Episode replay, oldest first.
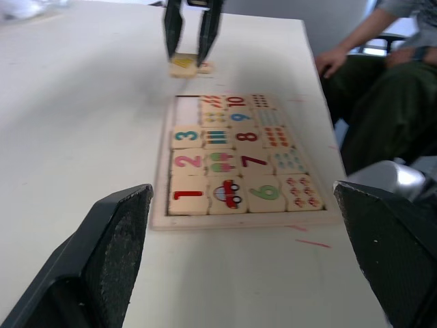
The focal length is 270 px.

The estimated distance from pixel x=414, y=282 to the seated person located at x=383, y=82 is 959 millimetres.
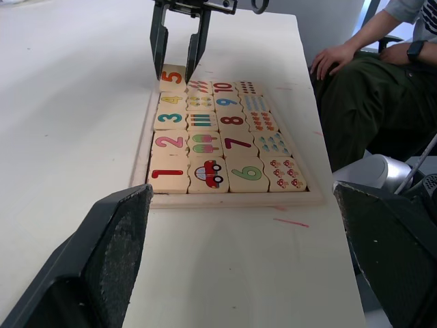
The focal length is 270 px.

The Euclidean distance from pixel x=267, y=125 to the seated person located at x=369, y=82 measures 759 millimetres.
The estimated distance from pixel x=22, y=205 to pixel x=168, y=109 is 143 millimetres.
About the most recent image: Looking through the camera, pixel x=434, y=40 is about 891 millimetres away.
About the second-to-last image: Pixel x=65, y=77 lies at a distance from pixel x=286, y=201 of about 327 millimetres.
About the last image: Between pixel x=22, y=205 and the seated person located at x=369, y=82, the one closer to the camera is pixel x=22, y=205.
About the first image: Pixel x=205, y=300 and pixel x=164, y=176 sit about 99 millimetres from each other.
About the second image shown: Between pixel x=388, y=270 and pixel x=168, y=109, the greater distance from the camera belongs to pixel x=168, y=109.
